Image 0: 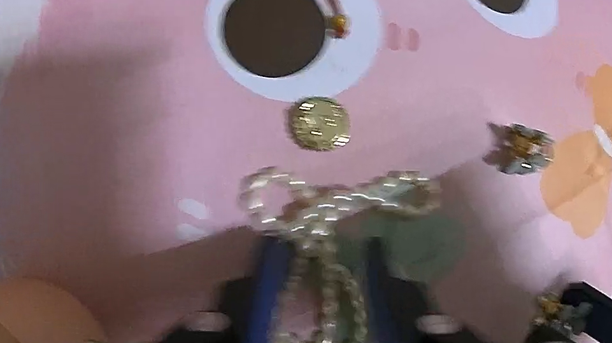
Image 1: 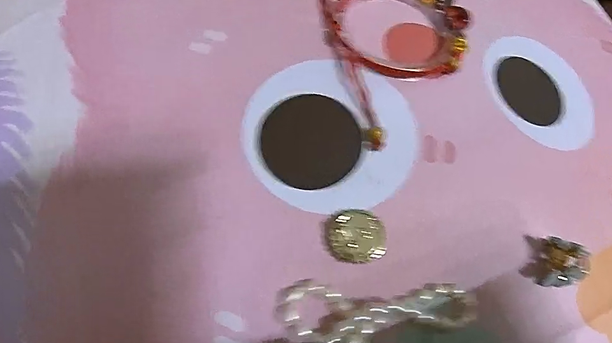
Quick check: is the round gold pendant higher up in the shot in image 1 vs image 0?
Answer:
No
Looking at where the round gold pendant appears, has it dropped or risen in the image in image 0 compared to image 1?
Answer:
Risen
